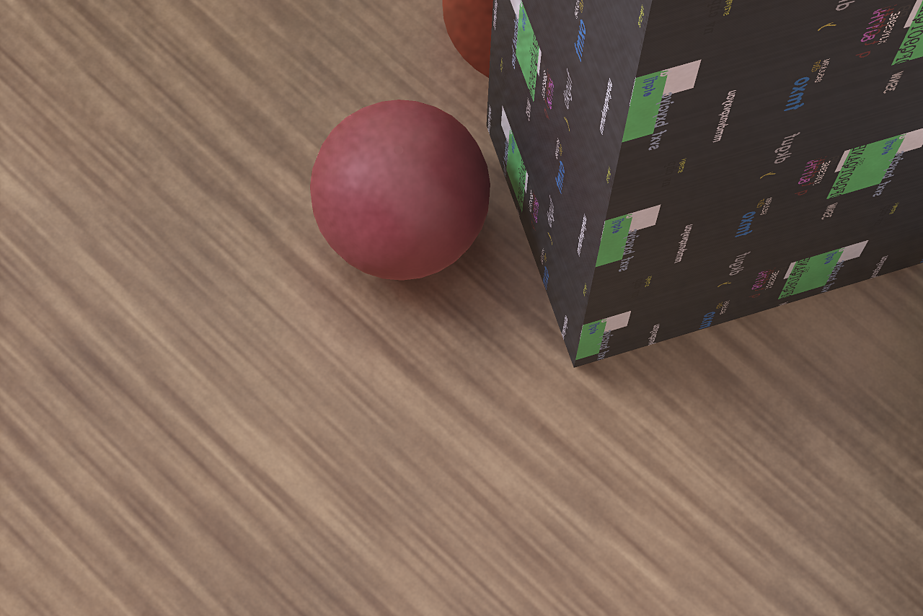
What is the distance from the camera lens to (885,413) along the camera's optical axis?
0.40 metres

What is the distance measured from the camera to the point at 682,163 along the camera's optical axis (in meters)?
0.31

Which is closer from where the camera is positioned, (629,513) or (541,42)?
(541,42)

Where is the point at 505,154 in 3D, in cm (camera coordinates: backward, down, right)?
(-40.9, -3.5, 1.0)

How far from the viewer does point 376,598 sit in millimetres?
384

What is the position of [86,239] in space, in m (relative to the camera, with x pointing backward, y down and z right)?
(-0.413, -0.016, -0.087)

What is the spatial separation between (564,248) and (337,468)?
0.07 meters

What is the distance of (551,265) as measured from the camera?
0.39 metres

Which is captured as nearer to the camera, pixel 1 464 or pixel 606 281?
pixel 606 281

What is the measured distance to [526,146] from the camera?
0.38 meters

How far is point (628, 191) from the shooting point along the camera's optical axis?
317mm

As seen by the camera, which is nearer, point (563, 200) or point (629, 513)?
point (563, 200)

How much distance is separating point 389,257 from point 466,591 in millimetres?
74

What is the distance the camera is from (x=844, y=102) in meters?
0.31

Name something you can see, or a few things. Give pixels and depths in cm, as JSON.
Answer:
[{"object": "ball", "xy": [400, 190], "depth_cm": 37.6}]

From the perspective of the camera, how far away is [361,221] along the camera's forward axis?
380 mm

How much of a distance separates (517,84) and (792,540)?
0.379 ft

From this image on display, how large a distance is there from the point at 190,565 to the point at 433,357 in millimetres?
71
